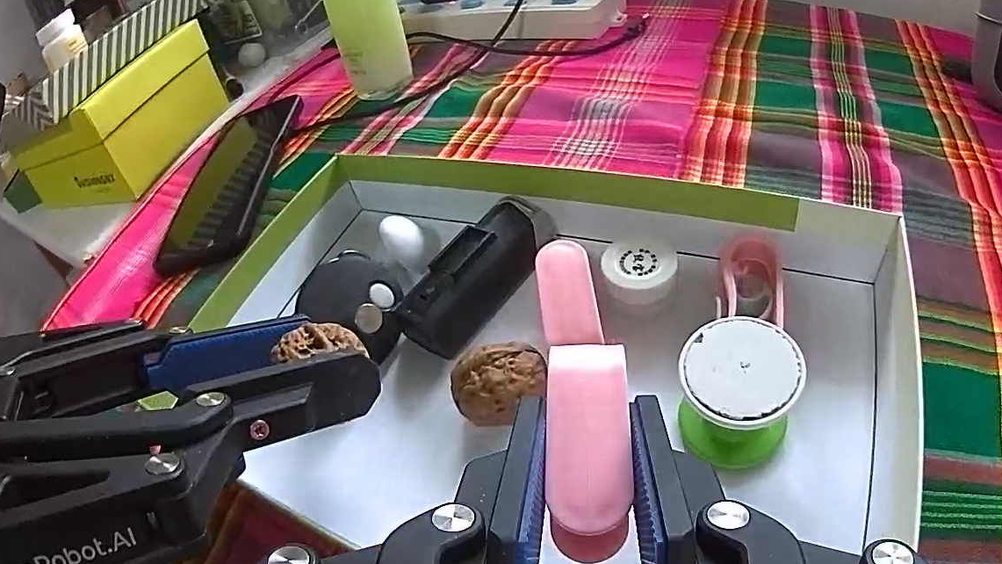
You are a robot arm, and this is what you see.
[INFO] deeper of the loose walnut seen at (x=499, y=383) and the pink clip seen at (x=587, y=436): the loose walnut
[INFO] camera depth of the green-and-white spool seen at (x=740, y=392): 13.1 centimeters
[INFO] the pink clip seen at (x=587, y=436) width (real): 1.8 centimeters
